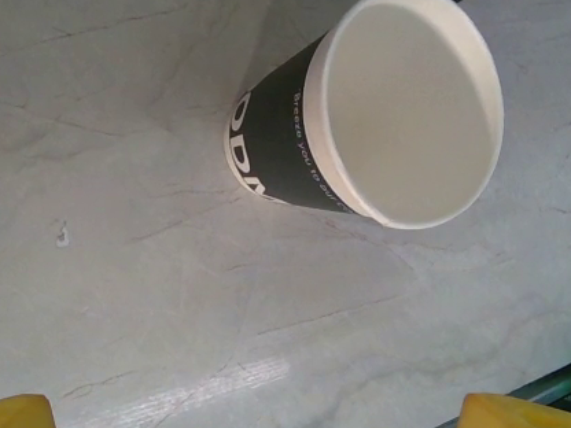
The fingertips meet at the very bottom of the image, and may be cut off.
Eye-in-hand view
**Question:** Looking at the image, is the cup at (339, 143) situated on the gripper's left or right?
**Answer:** Right

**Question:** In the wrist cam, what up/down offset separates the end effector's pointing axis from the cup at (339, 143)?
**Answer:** Up: 1.5 cm

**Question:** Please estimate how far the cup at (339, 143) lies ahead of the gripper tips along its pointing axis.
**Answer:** Roughly 10.8 cm

